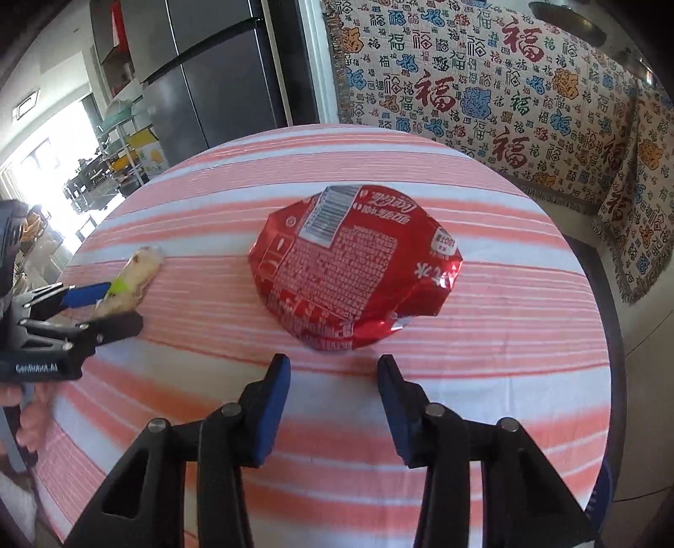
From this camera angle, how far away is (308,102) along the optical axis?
2.072 ft

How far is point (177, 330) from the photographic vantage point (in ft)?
0.484

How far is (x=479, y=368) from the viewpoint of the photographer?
0.375 feet

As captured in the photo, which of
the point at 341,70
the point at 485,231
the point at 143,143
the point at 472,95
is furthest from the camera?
the point at 143,143

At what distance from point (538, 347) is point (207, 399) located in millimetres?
188

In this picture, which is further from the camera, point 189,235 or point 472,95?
point 472,95

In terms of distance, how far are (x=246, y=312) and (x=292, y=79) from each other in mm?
778

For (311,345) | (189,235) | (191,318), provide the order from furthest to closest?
(189,235) > (191,318) > (311,345)

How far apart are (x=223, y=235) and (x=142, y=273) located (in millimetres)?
78

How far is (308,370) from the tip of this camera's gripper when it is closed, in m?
0.014

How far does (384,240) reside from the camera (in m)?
0.109

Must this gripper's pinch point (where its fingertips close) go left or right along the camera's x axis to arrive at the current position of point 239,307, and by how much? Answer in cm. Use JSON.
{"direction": "left", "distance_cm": 5.9}

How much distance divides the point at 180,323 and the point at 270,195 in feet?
0.484

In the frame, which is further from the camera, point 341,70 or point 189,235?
point 341,70

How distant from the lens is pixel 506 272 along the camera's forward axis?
0.149m

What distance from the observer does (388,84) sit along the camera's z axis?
1.805 feet

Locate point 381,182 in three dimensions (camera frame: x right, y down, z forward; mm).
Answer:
(46, -105, 230)

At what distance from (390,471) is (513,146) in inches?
32.36

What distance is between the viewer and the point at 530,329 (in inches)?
4.79

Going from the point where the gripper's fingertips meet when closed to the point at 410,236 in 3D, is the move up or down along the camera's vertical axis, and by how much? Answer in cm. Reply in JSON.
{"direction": "up", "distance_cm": 6.0}

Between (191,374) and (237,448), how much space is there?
85 millimetres

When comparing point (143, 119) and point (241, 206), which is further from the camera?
point (143, 119)

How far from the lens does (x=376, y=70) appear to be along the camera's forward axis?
0.522 m

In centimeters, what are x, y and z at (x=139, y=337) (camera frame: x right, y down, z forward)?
(-14.0, 3.2, 14.8)

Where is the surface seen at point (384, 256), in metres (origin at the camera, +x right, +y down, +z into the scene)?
(0.021, -0.015, 0.105)

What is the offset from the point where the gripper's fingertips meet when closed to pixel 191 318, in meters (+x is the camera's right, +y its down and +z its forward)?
(-0.094, -0.019, 0.023)

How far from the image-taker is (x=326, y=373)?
124 millimetres
